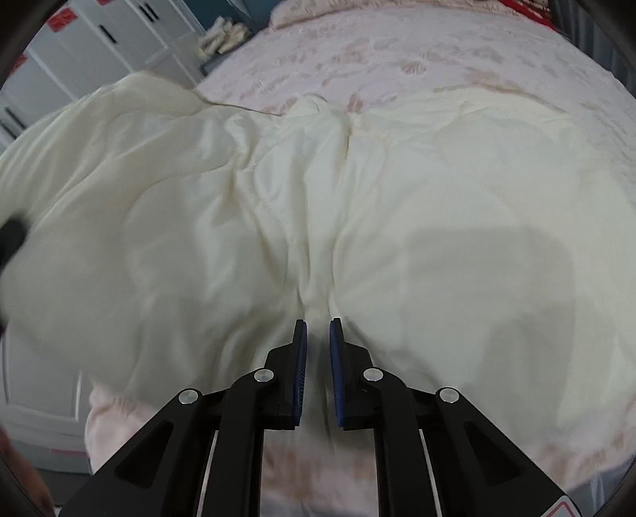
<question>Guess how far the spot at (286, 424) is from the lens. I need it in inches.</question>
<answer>2.6 in</answer>
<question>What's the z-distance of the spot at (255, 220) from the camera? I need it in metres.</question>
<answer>0.194 m</answer>
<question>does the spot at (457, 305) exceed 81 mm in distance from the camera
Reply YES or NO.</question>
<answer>YES</answer>
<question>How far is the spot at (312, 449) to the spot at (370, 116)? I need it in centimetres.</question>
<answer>32.2 cm</answer>
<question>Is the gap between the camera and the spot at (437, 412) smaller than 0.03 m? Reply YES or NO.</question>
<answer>NO</answer>
